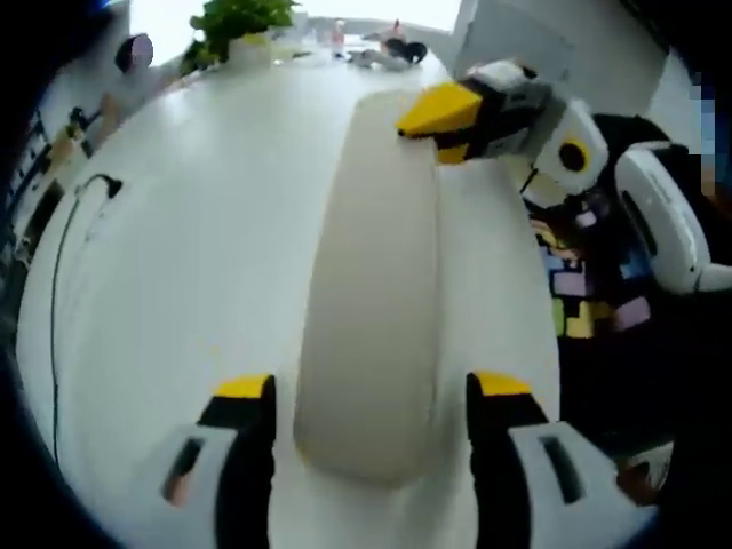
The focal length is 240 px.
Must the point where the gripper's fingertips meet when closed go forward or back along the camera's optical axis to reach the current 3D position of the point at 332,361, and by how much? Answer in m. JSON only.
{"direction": "back", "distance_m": 0.036}

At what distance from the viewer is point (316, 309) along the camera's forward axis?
97 mm

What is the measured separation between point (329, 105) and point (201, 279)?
1.057 feet

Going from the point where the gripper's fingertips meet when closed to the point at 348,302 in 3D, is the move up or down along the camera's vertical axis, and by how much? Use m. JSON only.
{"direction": "up", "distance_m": 0.038}

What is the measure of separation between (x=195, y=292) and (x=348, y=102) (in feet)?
1.18

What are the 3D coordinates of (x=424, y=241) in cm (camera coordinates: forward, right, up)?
(9.8, 2.2, 1.2)

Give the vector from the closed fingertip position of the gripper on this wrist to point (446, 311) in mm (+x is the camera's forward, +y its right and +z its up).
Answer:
(44, 57, 21)

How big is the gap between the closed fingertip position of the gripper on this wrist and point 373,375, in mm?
41

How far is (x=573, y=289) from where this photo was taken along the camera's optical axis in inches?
7.85

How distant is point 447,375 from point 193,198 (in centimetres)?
29.2

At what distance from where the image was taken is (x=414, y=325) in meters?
0.09

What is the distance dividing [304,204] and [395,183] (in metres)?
0.12

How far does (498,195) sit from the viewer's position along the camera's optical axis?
0.797 ft

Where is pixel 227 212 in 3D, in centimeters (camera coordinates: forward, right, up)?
(19.2, -13.8, 5.6)

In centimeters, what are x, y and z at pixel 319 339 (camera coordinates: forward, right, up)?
(9.3, -2.2, -2.7)

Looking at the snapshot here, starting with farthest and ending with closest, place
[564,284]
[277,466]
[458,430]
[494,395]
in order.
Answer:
[564,284] > [458,430] > [277,466] > [494,395]

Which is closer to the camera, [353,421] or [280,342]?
[353,421]

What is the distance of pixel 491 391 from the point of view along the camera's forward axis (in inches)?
3.22

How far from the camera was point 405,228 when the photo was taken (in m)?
0.10

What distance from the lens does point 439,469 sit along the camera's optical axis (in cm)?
11.2

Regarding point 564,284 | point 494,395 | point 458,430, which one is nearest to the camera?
point 494,395

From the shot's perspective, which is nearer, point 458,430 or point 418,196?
point 418,196

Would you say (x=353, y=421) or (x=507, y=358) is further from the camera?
(x=507, y=358)

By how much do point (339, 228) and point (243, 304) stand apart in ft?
0.33

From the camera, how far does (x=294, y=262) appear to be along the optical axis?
175 mm

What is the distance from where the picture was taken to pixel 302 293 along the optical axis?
164mm

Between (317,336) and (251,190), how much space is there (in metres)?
0.18
